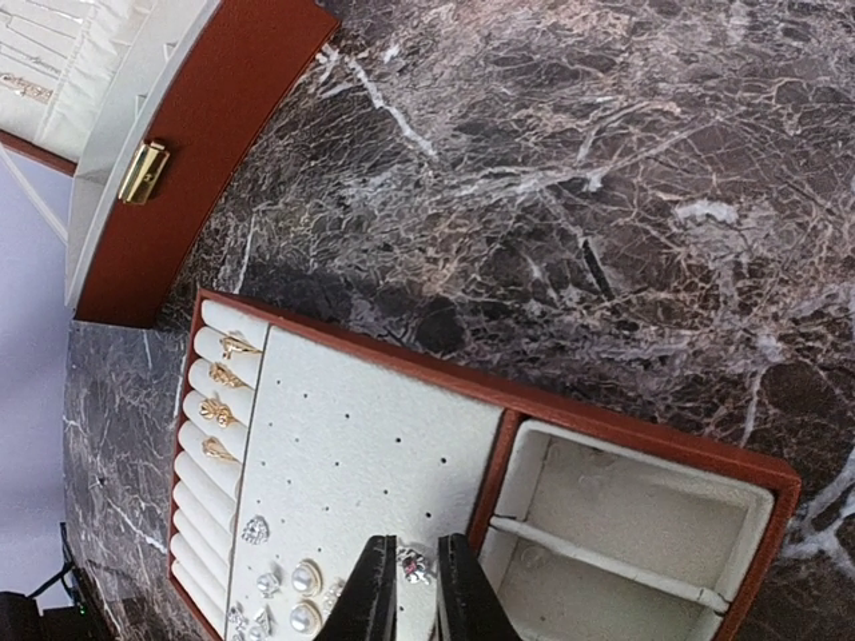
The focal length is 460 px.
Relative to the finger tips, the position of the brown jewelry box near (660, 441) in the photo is higher.
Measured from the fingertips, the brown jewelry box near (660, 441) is 2.3 in away.
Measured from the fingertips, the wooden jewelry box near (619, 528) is 1.8 in away.
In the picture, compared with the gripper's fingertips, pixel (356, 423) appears higher.
